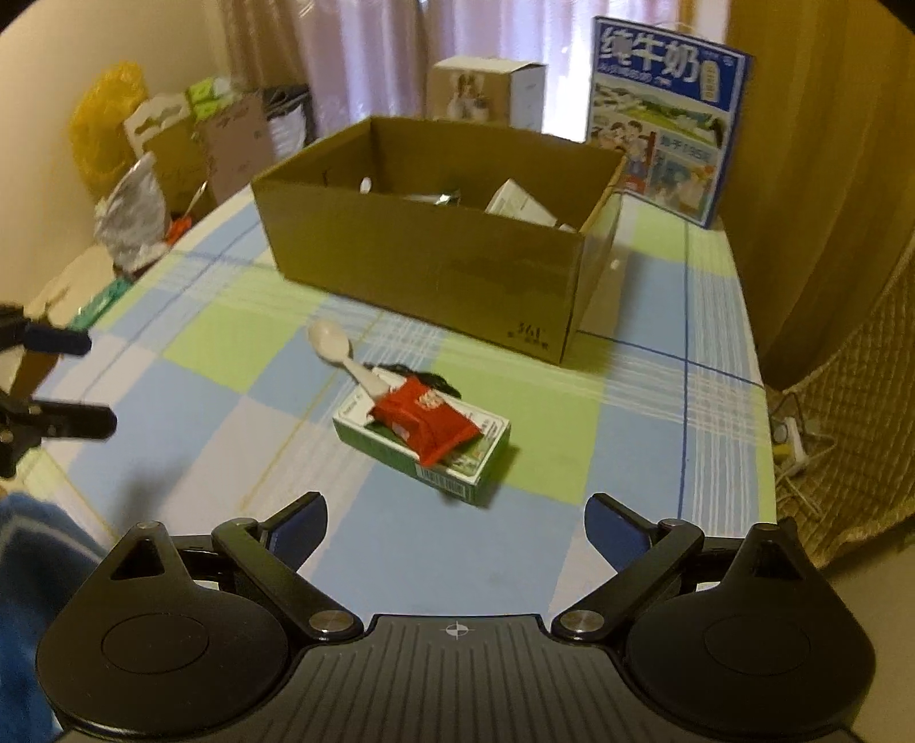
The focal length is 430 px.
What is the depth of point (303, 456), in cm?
30.9
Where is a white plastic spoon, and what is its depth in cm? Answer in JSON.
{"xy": [329, 339], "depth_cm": 37.9}
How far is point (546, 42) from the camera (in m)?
1.02
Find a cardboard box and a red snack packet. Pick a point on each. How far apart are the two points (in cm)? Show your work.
Cardboard box: pixel (516, 284), depth ≈ 31.5 cm
Red snack packet: pixel (414, 411), depth ≈ 26.8 cm
Gap across the image ≈ 11.8 cm
Depth gap = 31.5 - 26.8 = 4.7 cm
Straight-line distance = √(gap across the image² + depth gap²) = √(11.8² + 4.7²) = 12.7 cm
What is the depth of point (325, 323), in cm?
39.2
